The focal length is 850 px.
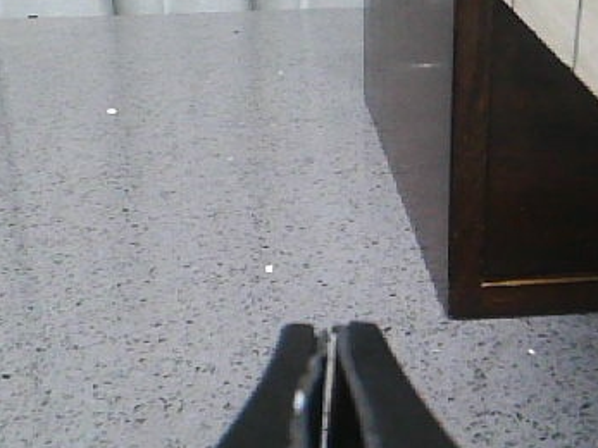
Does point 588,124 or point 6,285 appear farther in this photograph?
point 6,285

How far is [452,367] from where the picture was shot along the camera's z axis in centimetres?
27.9

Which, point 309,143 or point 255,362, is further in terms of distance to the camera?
point 309,143

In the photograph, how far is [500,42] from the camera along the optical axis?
0.25 m

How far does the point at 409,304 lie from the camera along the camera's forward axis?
1.025ft

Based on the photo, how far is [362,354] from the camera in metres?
0.10

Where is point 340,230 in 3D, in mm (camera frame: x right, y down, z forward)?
(18, 3, 367)

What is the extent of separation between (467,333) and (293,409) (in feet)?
0.70

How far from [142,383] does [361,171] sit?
179mm

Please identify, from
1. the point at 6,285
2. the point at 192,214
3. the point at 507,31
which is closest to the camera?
the point at 507,31

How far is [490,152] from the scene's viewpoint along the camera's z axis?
0.886ft

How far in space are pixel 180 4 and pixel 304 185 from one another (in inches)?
15.15

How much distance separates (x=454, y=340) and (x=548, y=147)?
73 mm

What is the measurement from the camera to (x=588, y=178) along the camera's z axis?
10.87 inches

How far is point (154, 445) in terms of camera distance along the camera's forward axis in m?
0.25

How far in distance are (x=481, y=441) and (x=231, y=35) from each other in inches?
18.96

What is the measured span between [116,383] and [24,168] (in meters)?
0.20

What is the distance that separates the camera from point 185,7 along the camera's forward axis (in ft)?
2.42

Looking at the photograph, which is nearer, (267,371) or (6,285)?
(267,371)

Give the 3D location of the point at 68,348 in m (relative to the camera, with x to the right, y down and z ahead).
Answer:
(-0.079, 0.042, 0.299)

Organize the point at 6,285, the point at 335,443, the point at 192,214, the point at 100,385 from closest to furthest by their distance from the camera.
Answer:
the point at 335,443 → the point at 100,385 → the point at 6,285 → the point at 192,214

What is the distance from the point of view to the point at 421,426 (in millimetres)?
88

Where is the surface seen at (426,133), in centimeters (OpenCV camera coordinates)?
(4.7, -3.4, 31.2)
